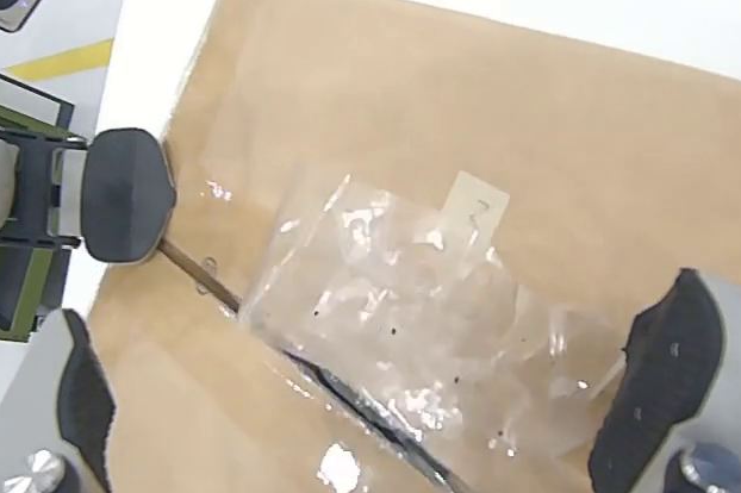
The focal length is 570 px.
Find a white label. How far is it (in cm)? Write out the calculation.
Pixel: (472, 210)
Opposite edges: (462, 235), (485, 183)
Size in the image = √((485 − 462)² + (235 − 183)²) = 57 px
True size ≈ 1.5 cm
Depth = focal length × true size / size in the image = 570 × 1.5 / 57 = 15.0 cm
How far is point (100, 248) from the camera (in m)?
0.25
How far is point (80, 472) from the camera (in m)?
0.08
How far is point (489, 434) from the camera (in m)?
0.14
